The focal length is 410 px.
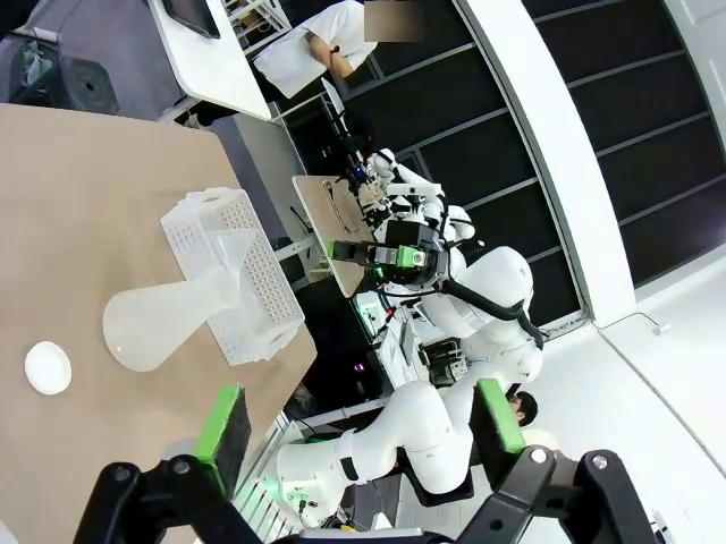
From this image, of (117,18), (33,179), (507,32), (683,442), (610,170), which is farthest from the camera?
(610,170)

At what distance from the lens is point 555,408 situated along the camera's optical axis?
11.281ft

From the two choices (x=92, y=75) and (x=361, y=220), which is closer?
(x=92, y=75)

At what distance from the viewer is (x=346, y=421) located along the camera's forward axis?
7.797 ft

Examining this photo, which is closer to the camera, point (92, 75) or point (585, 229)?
point (92, 75)

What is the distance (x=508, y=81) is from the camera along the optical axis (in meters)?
3.795

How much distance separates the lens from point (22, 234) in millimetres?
335

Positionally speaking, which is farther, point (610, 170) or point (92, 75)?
point (610, 170)

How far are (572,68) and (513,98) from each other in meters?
0.803

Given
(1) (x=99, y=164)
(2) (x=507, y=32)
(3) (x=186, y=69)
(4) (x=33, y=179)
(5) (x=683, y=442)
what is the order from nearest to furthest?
1. (4) (x=33, y=179)
2. (1) (x=99, y=164)
3. (3) (x=186, y=69)
4. (5) (x=683, y=442)
5. (2) (x=507, y=32)

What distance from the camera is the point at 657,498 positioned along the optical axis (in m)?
1.993

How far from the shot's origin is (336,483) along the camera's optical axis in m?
0.807

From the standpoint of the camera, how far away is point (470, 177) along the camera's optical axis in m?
4.324

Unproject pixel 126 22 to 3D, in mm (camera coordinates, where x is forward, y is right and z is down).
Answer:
(1990, -1529, -1686)

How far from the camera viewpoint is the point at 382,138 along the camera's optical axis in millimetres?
4340

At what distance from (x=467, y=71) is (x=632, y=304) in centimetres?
336.8

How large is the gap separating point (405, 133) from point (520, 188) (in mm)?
1415

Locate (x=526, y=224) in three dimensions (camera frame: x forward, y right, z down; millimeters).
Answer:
(4380, 1893, -623)

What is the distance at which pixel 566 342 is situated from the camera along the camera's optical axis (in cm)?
428.5

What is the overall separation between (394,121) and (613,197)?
2.655 metres

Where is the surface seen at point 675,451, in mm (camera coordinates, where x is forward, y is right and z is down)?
(2237, 2375, 1296)

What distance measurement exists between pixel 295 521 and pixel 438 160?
13.472 feet

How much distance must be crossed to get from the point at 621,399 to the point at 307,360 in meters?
3.401
